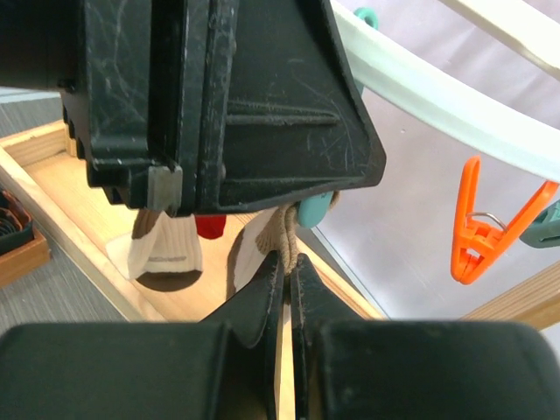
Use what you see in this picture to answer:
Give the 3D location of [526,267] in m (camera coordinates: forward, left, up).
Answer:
(0.436, -0.293, -0.068)

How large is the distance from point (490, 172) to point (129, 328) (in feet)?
1.583

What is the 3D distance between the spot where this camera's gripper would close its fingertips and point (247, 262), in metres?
0.023

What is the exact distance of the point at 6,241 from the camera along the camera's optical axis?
0.406 m

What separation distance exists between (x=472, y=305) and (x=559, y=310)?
29.3 cm

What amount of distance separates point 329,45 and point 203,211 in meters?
0.056

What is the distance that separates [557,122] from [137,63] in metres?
0.448

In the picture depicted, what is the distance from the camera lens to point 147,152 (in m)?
0.074

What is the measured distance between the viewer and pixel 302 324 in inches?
3.13

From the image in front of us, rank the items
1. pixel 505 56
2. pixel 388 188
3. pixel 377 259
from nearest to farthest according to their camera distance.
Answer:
pixel 505 56, pixel 388 188, pixel 377 259

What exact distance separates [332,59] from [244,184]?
43 mm

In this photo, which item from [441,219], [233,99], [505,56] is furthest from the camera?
[441,219]

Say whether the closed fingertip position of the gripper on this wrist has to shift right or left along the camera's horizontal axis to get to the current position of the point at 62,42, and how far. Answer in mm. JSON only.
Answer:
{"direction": "left", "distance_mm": 43}

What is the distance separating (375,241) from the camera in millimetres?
594

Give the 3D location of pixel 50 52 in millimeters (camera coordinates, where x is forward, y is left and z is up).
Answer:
(72, 43, 30)

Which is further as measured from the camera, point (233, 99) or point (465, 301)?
point (465, 301)

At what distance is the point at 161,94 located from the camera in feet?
0.259

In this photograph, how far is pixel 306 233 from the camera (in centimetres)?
66.0

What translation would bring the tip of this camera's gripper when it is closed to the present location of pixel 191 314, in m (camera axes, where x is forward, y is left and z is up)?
(0.339, 0.116, -0.115)

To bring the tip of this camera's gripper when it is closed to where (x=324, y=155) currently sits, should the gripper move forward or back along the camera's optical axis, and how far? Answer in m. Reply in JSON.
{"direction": "back", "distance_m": 0.030}

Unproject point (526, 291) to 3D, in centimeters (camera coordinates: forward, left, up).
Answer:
(26.8, -18.0, -6.0)

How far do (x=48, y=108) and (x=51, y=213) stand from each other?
252 millimetres

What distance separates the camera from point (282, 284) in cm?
11.1

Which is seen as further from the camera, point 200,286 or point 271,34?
point 200,286

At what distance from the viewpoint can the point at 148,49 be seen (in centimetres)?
6.7

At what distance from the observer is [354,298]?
0.535 metres

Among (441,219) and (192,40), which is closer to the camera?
(192,40)
